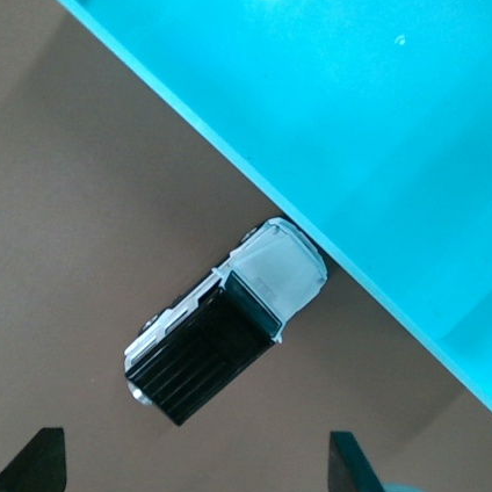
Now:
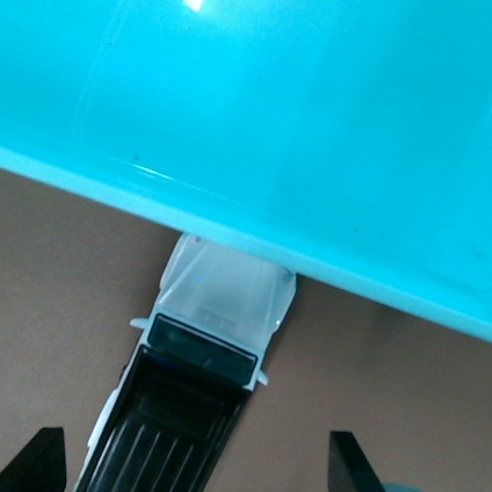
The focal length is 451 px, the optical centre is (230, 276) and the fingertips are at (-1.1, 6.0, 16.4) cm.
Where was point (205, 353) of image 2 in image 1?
[253, 308]
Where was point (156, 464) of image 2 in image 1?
[196, 366]
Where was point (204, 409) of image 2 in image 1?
[243, 342]
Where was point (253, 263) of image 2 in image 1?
[304, 263]
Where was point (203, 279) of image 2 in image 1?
[269, 259]
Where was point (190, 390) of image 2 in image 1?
[239, 326]
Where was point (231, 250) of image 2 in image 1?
[295, 248]
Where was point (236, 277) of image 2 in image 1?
[289, 268]
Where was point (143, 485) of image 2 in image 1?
[182, 376]
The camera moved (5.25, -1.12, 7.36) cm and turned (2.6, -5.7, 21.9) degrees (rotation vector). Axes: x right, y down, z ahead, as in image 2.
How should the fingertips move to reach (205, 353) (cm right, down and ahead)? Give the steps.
Match in image 1: (253, 308)
Lens distortion: small
Without the rotation = (253, 308) rotated by (-2.6, 5.7, -21.9) degrees = (312, 309)
Parallax in x = 312 - 205 = 107 px
Pixels from centre = 312 - 230 = 82 px
Depth = (focal length · move right - pixels from centre · move ahead) / parallax = (451 · 5.25 - 82 · 7.36) / 107 = (2367.75 - 603.52) / 107 = 1764.23 / 107 = 16.5 cm
Right of the camera = (x - centre x) · depth / focal length = (205 - 230) · 16.5 / 451 = -0.9 cm
Down from the camera = (y - centre y) · depth / focal length = (353 - 276) · 16.5 / 451 = 2.8 cm
From the fingertips = (right, down, depth) - fingertips = (-0.9, 2.8, 16.5) - (-1.1, 6.0, 16.4) = (0.2, -3.2, 0.1) cm
Would the fingertips close on that exact spot? no
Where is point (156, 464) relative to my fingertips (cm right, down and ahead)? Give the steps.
Match in image 1: (196, 366)
Lens distortion: small
Without the rotation = (196, 366) rotated by (-2.6, 5.7, -21.9) degrees = (280, 385)
Parallax in x = 280 - 156 = 124 px
Pixels from centre = 280 - 230 = 50 px
Depth = (focal length · move right - pixels from centre · move ahead) / parallax = (451 · 5.25 - 50 · 7.36) / 124 = (2367.75 - 368) / 124 = 1999.75 / 124 = 16.1 cm
Right of the camera = (x - centre x) · depth / focal length = (156 - 230) · 16.1 / 451 = -2.6 cm
Down from the camera = (y - centre y) · depth / focal length = (464 - 276) · 16.1 / 451 = 6.7 cm
From the fingertips = (right, down, depth) - fingertips = (-2.6, 6.7, 16.1) - (-1.1, 6.0, 16.4) = (-1.5, 0.7, -0.3) cm
Would the fingertips close on that exact spot? yes
